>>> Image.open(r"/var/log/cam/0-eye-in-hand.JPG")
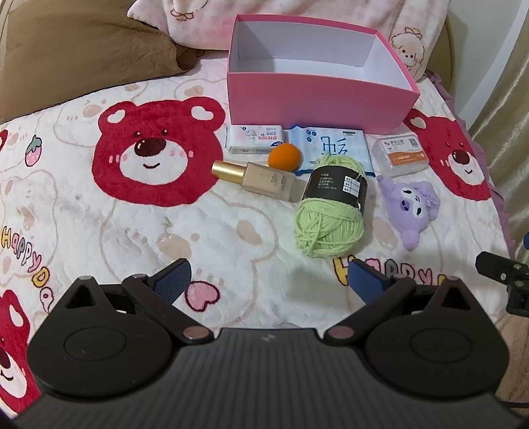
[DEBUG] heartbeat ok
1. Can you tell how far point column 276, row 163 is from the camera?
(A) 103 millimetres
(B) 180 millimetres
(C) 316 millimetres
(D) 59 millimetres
(C) 316 millimetres
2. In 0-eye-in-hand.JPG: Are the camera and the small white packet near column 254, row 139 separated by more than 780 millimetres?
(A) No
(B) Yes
(A) No
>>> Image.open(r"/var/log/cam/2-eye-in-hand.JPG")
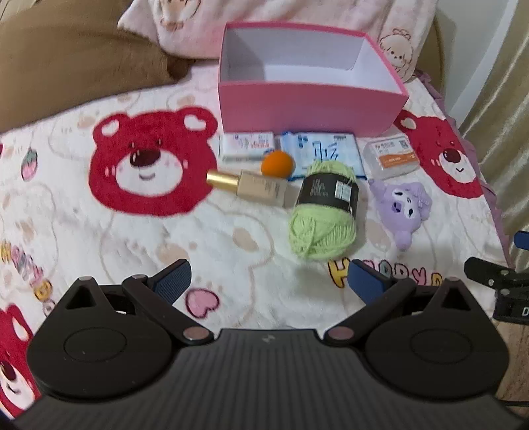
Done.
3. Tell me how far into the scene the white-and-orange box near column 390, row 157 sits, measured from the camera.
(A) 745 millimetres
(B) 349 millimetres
(B) 349 millimetres
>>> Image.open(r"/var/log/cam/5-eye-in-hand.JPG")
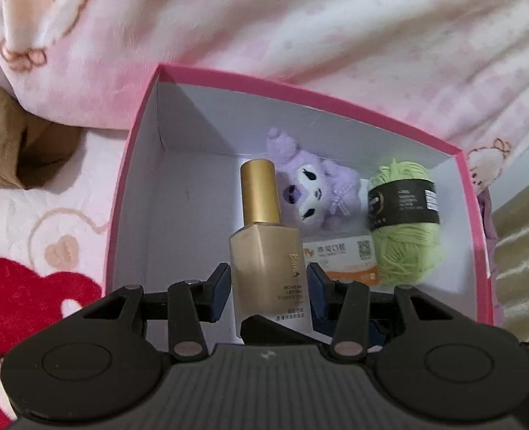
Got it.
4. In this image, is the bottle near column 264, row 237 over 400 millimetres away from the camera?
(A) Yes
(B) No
(B) No
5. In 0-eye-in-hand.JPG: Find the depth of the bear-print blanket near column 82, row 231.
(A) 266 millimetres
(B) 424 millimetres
(A) 266 millimetres
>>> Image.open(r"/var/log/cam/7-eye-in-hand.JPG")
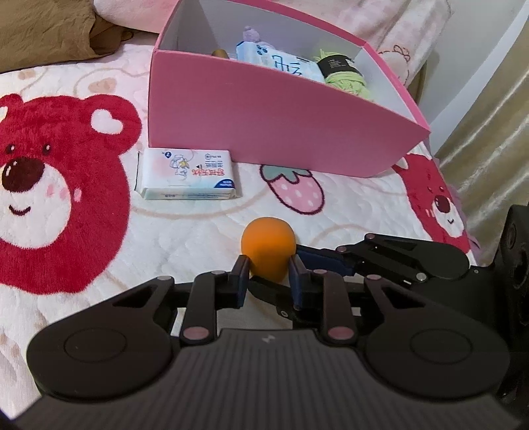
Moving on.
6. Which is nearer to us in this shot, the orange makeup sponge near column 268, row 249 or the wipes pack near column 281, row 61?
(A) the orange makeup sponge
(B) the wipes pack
(A) the orange makeup sponge
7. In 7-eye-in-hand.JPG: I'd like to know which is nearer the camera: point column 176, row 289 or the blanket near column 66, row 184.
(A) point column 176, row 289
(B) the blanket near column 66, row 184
(A) point column 176, row 289
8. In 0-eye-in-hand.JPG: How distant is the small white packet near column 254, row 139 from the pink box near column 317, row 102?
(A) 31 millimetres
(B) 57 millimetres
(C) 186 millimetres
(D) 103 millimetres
(D) 103 millimetres
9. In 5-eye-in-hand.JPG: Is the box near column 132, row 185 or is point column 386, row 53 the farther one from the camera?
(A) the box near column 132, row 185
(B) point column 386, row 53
(B) point column 386, row 53
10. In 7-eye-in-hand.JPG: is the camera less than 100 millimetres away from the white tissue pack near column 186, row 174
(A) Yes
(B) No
(B) No
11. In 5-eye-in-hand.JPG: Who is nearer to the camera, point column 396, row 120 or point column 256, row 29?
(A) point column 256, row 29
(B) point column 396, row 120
(A) point column 256, row 29
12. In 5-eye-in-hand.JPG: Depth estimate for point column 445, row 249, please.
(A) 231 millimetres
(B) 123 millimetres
(A) 231 millimetres
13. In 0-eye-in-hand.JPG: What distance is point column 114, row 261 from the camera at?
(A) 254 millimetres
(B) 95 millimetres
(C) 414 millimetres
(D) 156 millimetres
(A) 254 millimetres
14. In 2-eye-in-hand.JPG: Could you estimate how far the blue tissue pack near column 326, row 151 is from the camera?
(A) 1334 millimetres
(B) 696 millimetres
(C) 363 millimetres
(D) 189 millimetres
(C) 363 millimetres
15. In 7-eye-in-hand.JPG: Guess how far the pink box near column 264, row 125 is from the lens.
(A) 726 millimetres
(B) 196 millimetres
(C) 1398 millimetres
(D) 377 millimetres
(B) 196 millimetres
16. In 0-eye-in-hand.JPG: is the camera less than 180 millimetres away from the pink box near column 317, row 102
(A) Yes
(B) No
(B) No
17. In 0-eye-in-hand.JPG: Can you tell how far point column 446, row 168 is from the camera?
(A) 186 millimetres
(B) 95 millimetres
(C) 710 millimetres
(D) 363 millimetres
(D) 363 millimetres
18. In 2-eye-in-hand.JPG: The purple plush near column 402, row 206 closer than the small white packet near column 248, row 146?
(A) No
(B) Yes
(B) Yes
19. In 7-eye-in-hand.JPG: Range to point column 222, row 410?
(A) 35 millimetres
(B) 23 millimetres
(A) 35 millimetres
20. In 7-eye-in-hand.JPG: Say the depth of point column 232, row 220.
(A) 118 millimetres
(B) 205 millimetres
(B) 205 millimetres
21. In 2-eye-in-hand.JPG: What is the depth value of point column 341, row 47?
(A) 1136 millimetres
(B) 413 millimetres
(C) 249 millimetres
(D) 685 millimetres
(B) 413 millimetres
